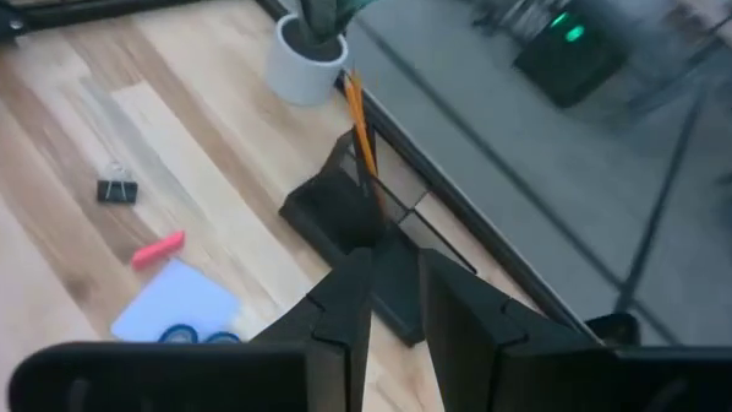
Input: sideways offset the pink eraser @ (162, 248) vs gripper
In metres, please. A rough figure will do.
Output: Left: 0.19m
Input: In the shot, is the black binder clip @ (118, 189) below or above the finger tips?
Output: Above
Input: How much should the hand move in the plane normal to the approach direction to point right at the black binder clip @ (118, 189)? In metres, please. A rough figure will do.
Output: Left: 0.24m, down: 0.07m
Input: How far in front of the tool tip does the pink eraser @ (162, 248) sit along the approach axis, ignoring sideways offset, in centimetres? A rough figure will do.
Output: About 22cm
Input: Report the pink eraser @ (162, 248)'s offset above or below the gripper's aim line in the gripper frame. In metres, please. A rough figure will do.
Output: Down: 0.12m
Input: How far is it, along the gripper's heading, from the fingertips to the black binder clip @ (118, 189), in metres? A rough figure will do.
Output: About 0.25m
